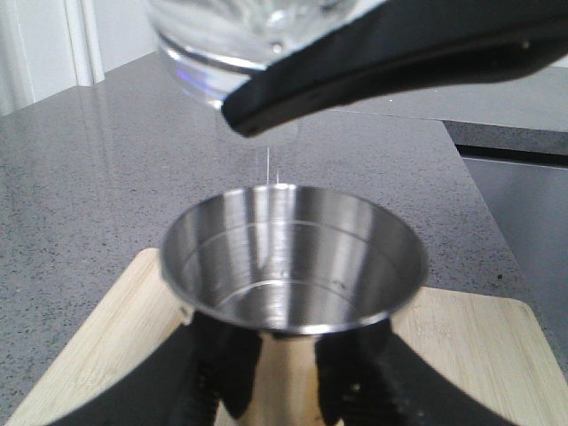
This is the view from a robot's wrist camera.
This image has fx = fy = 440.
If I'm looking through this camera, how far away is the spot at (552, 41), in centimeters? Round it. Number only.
8
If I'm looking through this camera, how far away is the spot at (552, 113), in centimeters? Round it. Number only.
81
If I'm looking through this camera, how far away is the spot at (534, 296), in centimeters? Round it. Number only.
34
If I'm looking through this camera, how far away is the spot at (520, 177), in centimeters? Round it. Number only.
75
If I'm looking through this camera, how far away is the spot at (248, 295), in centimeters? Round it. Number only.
11
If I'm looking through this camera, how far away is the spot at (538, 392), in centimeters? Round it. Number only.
24
